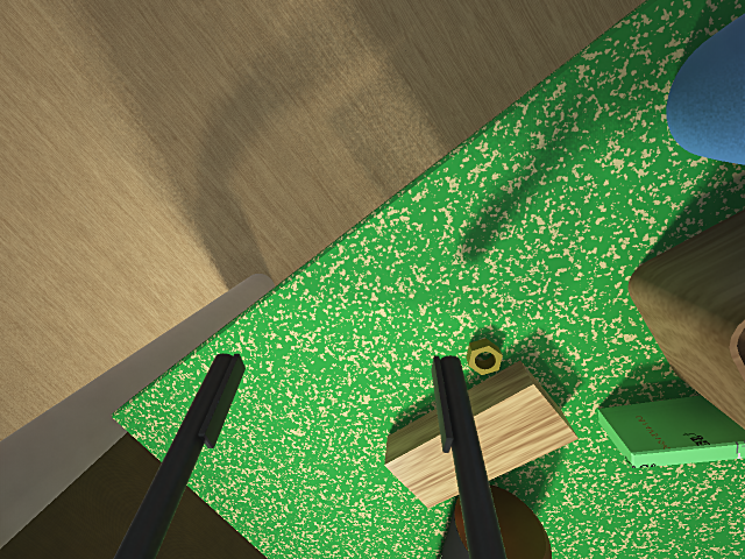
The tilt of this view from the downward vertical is 21 deg.
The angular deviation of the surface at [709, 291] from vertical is 0 deg.
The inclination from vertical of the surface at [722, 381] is 0 deg.
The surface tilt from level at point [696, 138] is 82 deg.
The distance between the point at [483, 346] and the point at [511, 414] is 3.7 cm.
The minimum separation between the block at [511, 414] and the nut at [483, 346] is 0.7 cm.
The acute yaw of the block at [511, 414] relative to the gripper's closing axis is 41 deg.
